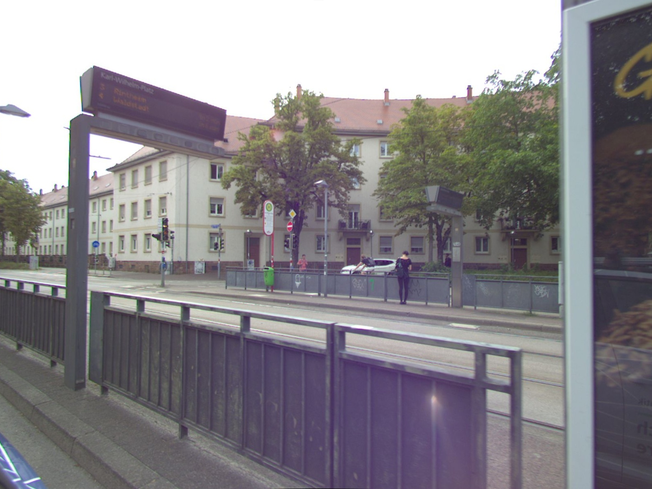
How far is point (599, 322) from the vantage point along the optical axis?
844 centimetres

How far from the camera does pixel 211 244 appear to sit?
35.4 meters

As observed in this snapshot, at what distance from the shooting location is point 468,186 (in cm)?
2178

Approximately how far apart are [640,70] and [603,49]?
13 centimetres

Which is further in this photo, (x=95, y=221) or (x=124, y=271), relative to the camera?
(x=95, y=221)

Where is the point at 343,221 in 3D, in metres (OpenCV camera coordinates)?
(1.67, -2.17, 38.78)

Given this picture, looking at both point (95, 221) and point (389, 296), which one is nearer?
point (389, 296)

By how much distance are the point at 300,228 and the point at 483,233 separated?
1736 centimetres

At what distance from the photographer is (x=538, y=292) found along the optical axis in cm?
1023

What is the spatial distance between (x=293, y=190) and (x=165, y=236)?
12796mm

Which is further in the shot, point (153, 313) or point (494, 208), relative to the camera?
point (494, 208)

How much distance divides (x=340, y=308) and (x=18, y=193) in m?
54.8

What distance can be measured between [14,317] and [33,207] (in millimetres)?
55628

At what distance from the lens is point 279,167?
3204 centimetres

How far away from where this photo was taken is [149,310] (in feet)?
38.2

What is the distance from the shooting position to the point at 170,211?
33897 millimetres

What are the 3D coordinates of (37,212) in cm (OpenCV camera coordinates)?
(-3659, -395, 5106)

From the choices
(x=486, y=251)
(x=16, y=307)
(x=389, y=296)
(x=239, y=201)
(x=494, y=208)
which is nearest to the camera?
(x=16, y=307)

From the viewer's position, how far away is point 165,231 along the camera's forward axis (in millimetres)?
19741

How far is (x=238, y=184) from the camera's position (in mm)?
29521

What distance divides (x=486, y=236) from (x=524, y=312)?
30.0 m

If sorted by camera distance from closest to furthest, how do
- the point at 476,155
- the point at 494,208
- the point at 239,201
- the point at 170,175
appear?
the point at 494,208 < the point at 476,155 < the point at 239,201 < the point at 170,175

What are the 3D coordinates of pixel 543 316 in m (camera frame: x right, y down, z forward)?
(5.02, 1.62, 9.46)
